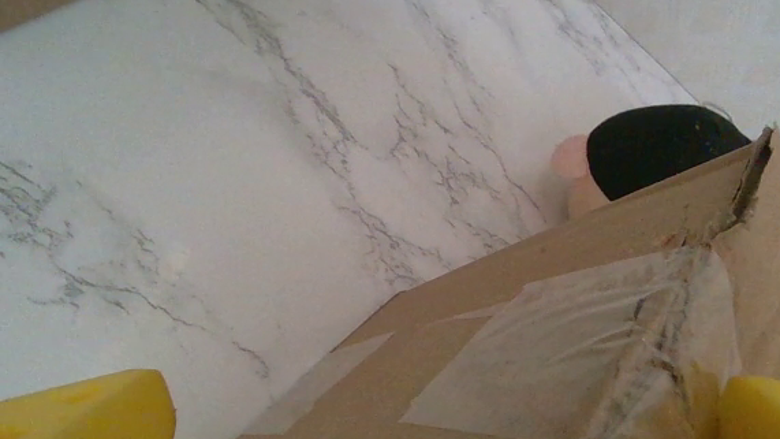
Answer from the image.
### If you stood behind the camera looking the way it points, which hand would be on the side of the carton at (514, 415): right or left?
right

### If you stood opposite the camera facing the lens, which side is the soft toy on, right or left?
left

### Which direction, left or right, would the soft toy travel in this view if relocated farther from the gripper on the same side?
right

